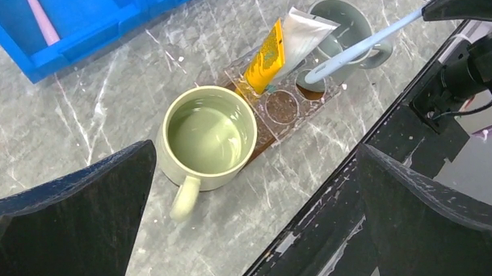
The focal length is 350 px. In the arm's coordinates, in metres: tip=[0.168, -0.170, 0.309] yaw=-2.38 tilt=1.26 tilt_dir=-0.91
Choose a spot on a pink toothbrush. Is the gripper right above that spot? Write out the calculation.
Pink toothbrush: at (44, 24)
Where the gripper would land: (199, 198)
Gap right in the image ≈ -0.193 m
Gap up in the image ≈ 0.206 m
Image right, in the arm's axes = (cos(yaw), sin(yaw)) = (cos(-2.38), sin(-2.38)) = (-0.724, -0.690)
Image up, in the arm's axes = (-sin(yaw), cos(yaw)) = (0.690, -0.724)
Move = gap right * image right + gap up * image up = -0.193 * (-0.724, -0.690) + 0.206 * (0.690, -0.724) = (0.282, -0.016) m
Target = tip + move = (0.168, -0.170) + (0.282, -0.016) = (0.450, -0.186) m
Length of the move = sqrt(0.282^2 + (-0.016)^2) = 0.282 m
Lined up (within 0.02 m)? 0.282 >= 0.02, so no
